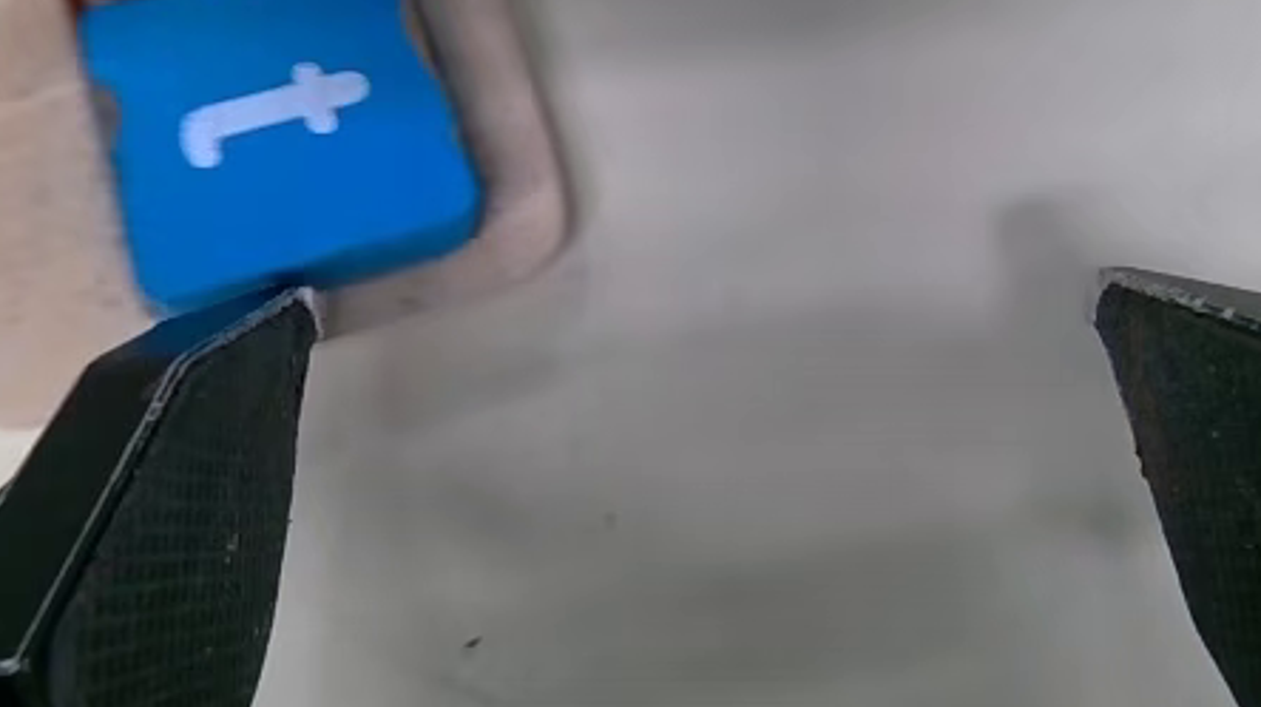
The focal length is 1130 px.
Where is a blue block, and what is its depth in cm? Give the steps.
Position in the image: (285, 146)
Edges: (117, 169), (440, 92)
Span in the image = √((440 − 117)² + (169 − 92)²) = 332 px
True span ≈ 3.1 cm
Distance = focal length × true span ÷ span in the image = 1130 × 3.1 ÷ 332 = 10.6 cm
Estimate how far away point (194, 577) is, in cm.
7.3
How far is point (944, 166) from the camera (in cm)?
13.4
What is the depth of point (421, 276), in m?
0.118
